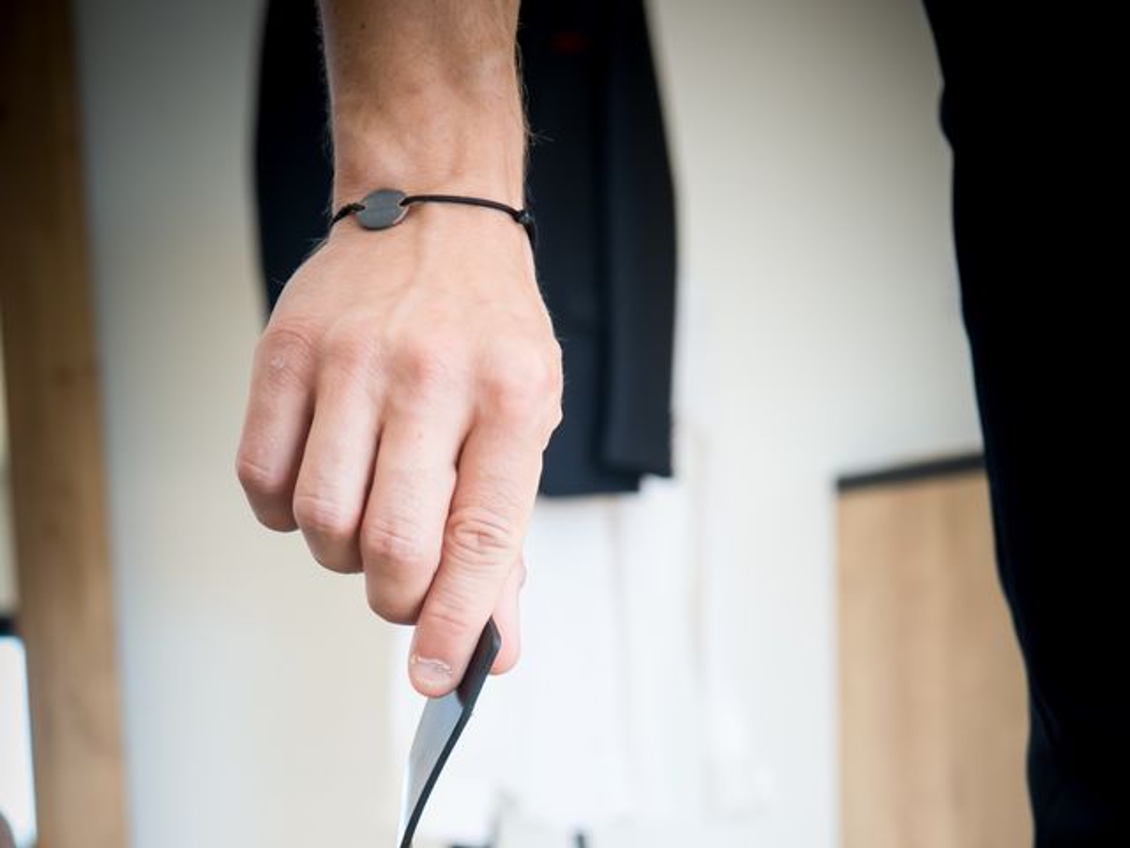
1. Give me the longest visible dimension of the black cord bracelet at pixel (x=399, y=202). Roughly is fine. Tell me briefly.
Maybe 6 cm.
